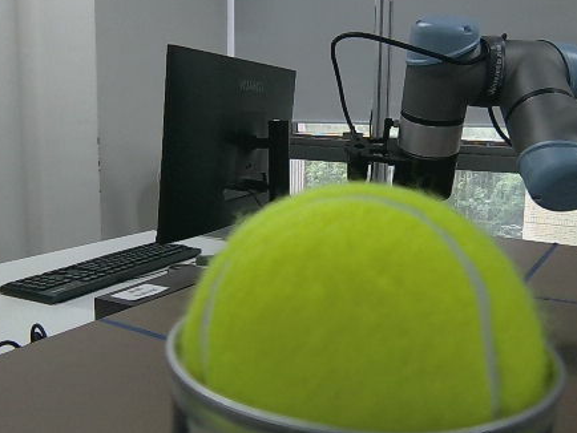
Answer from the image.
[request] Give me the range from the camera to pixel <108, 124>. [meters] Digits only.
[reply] 2.337
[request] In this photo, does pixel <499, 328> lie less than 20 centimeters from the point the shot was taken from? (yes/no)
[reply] yes
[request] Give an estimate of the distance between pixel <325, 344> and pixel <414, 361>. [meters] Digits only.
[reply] 0.014
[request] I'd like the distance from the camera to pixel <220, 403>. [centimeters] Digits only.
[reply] 10.4
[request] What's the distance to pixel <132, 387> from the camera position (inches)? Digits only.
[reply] 22.5
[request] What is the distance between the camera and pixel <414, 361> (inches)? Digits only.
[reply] 3.8
